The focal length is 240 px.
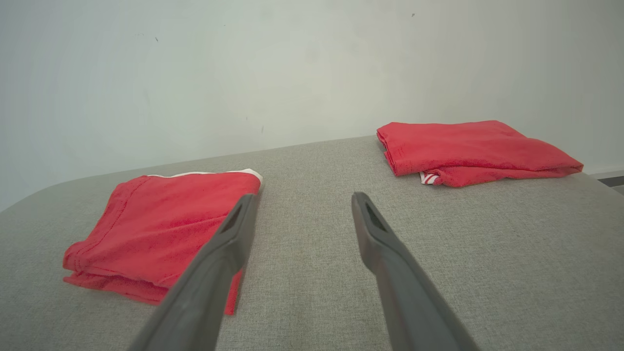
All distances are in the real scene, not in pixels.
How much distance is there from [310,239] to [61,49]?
0.786m

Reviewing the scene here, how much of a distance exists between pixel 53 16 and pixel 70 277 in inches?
27.03

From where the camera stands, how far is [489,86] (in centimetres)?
57.1

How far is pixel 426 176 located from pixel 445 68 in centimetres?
41.7

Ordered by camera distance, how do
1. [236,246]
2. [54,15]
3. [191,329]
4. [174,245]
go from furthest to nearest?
[54,15]
[174,245]
[236,246]
[191,329]

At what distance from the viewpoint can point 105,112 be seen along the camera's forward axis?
618 mm

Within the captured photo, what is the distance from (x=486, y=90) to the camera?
0.577 m

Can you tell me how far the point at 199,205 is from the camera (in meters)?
0.258

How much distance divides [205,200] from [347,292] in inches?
7.22

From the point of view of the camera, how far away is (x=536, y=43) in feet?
1.713

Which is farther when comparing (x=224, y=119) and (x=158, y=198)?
(x=224, y=119)

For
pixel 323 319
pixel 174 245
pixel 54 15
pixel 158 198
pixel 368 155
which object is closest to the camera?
pixel 323 319

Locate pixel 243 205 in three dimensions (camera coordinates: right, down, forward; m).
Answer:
(-0.030, 0.005, 0.103)

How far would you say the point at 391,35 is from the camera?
0.526 meters

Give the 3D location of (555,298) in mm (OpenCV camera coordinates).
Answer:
(183, 78, 169)

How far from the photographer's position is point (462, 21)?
1.667 ft

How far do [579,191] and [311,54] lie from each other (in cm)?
53.1

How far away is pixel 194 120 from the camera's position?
62.9 cm

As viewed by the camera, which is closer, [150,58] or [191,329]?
[191,329]

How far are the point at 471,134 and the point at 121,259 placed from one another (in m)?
0.456

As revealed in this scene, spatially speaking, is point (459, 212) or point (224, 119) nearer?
point (459, 212)

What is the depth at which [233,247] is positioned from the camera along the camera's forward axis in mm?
85

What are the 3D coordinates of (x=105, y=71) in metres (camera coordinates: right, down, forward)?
(-0.512, -0.304, 0.568)
